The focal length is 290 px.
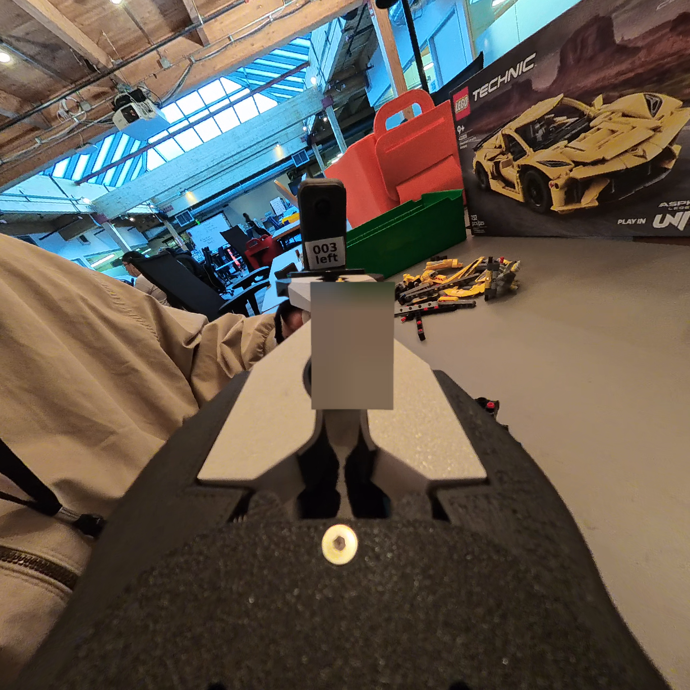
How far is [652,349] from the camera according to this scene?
0.771ft

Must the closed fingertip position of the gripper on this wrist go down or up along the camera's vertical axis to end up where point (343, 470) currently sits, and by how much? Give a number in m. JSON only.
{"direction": "down", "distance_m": 0.128}

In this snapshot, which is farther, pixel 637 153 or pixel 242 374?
pixel 637 153

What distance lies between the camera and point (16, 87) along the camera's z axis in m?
3.398

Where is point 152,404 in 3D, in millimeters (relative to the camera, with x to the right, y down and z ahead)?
(-218, 67, 327)

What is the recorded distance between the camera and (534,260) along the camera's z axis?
0.437 metres

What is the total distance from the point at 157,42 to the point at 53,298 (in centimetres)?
555.1

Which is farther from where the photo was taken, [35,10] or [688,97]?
[35,10]

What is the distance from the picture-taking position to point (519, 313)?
34.7 cm

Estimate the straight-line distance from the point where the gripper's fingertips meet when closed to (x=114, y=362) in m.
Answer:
0.296

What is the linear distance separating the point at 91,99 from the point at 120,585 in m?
5.983

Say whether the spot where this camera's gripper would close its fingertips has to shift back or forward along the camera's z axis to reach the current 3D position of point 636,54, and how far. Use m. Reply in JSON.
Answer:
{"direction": "forward", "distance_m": 0.144}

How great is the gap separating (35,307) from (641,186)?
2.195ft

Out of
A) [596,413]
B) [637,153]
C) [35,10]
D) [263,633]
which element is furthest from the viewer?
[35,10]

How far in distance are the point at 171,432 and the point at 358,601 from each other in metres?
0.358

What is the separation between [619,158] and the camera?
1.136 feet

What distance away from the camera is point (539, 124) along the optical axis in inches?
16.08

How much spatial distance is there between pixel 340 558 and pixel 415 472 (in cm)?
2.4

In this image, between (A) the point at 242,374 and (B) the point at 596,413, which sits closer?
(A) the point at 242,374

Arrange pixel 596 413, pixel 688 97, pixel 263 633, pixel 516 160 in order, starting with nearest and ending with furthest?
pixel 263 633 → pixel 596 413 → pixel 688 97 → pixel 516 160

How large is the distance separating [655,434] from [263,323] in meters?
0.368

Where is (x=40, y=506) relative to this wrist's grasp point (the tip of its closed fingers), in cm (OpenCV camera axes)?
(-23.0, 13.7, 6.7)

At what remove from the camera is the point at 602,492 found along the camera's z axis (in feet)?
0.564

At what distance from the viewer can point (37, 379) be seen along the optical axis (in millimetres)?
253

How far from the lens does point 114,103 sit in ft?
12.015

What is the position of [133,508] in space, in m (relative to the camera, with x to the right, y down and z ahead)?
(-0.043, 0.033, 0.059)

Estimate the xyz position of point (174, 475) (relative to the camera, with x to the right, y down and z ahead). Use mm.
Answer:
(-38, 29, 64)
